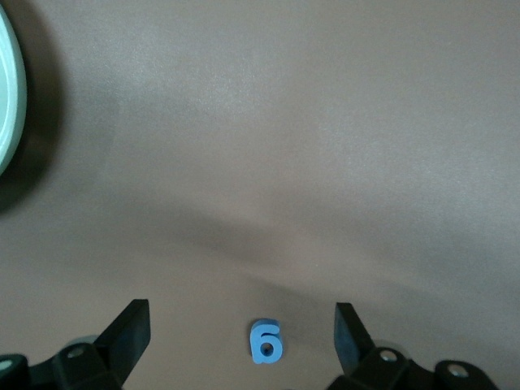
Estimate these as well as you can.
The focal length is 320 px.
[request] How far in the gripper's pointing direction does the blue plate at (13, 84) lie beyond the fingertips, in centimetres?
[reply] 4.0 cm.
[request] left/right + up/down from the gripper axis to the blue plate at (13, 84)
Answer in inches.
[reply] Left 5.7 in, then up 5.1 in.
